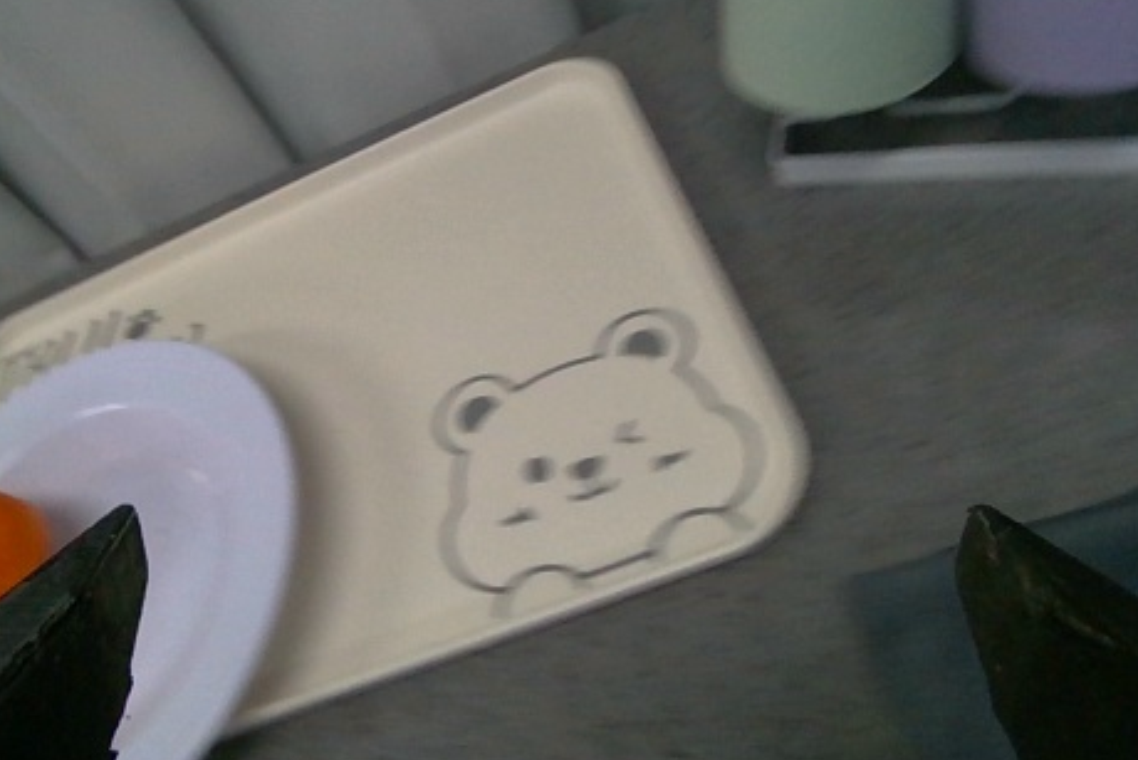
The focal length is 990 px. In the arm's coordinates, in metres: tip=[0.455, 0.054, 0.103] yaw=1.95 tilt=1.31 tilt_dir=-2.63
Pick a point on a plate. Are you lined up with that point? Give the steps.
Plate: pixel (164, 429)
Going straight down, the gripper lands: below the picture
Error right in the picture: about -0.246 m
Error up in the picture: about 0.214 m
Picture right, in the arm's axes = (cos(yaw), sin(yaw)) = (cos(1.95), sin(1.95)) = (-0.370, 0.929)
Picture up, in the arm's axes = (-sin(yaw), cos(yaw)) = (-0.929, -0.370)
Move = error right * picture right + error up * picture up = -0.246 * (-0.370, 0.929) + 0.214 * (-0.929, -0.370) = (-0.108, -0.308) m
Goal = tip + move = (0.455, 0.054) + (-0.108, -0.308) = (0.347, -0.254) m
Distance to move = sqrt((-0.108)^2 + (-0.308)^2) = 0.326 m
Lined up (within 0.02 m)? 0.326 >= 0.02, so no
